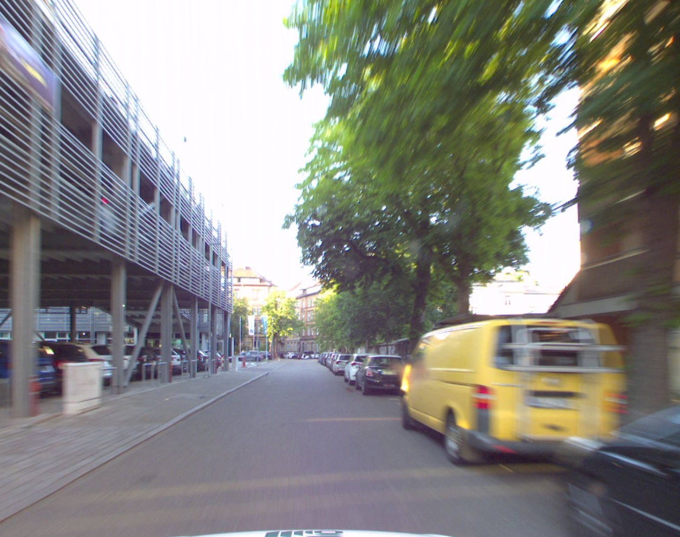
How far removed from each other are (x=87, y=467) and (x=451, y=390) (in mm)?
5050

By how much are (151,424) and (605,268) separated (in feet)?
45.0

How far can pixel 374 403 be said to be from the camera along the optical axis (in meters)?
13.5

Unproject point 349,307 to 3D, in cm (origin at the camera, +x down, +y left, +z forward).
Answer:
(279, -57, 3413)

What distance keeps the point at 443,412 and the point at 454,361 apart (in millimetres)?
775

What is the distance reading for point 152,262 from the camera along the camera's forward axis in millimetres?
20118

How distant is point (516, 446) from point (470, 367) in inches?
41.8

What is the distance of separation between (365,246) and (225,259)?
12592mm

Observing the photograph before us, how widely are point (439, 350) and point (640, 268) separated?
3.75 meters

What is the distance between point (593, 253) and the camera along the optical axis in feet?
56.0

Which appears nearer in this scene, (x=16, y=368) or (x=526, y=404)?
(x=526, y=404)

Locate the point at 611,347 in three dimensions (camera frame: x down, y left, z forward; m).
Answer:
(0.95, -3.14, 5.86)

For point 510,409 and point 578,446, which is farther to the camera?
point 510,409

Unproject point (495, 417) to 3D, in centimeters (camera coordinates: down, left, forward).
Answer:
(179, -186, 579)

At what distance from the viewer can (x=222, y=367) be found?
35.6 meters

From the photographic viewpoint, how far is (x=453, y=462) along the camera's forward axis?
6.41 metres

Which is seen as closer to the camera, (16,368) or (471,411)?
(471,411)

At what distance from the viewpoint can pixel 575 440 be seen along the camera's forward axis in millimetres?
3840

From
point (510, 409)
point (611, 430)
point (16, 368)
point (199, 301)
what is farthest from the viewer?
point (199, 301)

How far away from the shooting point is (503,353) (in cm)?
646

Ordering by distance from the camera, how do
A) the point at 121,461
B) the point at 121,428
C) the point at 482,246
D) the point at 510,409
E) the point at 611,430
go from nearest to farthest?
the point at 611,430 → the point at 510,409 → the point at 121,461 → the point at 121,428 → the point at 482,246

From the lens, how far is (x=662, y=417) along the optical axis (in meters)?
3.09

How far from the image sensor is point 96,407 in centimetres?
1084
